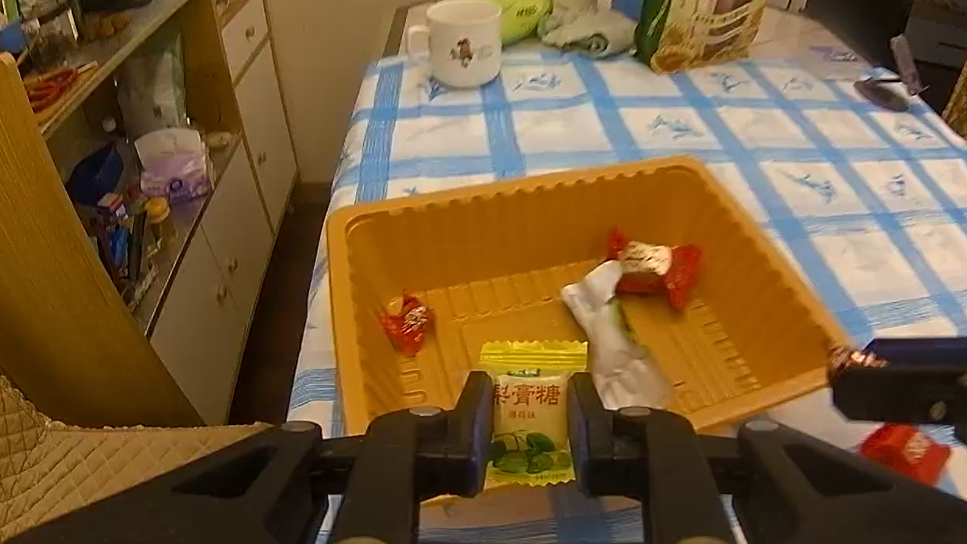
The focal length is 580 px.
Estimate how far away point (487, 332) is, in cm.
38.5
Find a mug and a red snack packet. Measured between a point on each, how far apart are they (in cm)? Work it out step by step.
Mug: pixel (458, 39), depth ≈ 59.5 cm
Red snack packet: pixel (649, 268), depth ≈ 39.4 cm
Offset in the image plane ≈ 28.4 cm
Depth offset = 59.5 − 39.4 = 20.1 cm
Total distance = √(offset in the image plane² + depth offset²) = √(28.4² + 20.1²) = 34.8 cm
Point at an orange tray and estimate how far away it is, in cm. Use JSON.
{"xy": [489, 258], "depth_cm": 41.3}
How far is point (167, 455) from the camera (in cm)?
60.9
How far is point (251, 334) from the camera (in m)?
1.271
